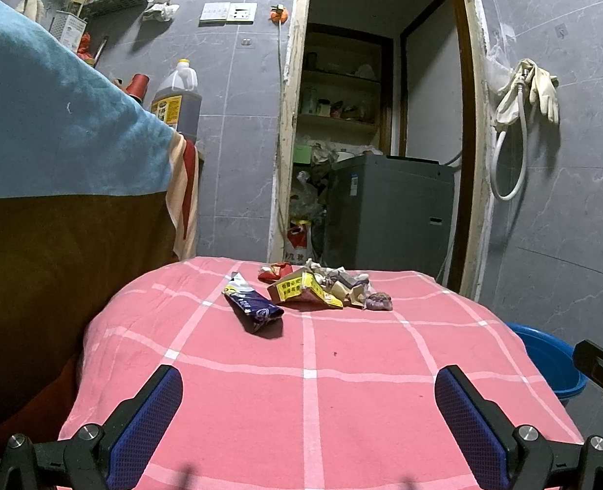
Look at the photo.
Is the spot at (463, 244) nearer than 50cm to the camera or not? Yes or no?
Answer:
No
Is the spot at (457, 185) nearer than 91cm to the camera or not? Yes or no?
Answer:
No
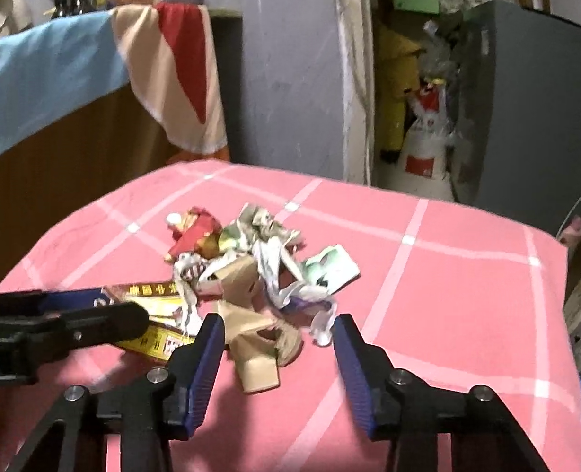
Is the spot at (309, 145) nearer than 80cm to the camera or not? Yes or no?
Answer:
Yes
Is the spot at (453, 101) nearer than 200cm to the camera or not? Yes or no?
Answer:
Yes
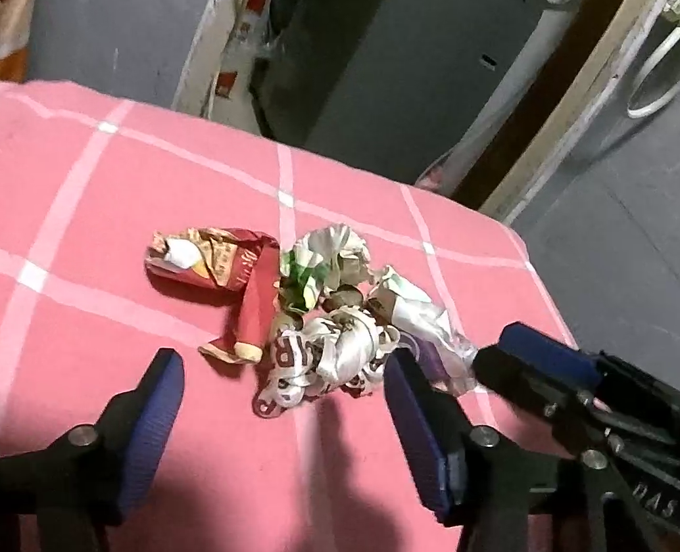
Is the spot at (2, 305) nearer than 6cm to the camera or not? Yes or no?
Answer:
No
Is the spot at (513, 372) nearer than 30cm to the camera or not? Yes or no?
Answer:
Yes
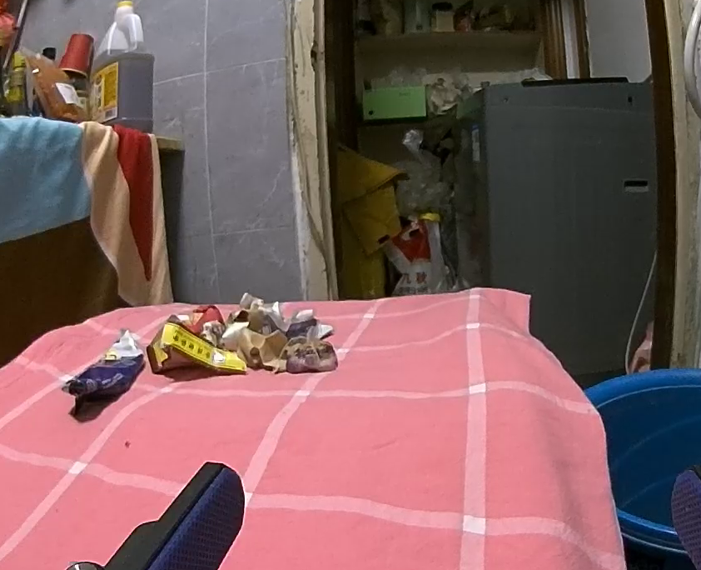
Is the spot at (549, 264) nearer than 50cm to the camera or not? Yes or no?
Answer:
No
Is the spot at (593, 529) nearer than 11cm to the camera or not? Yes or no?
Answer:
No
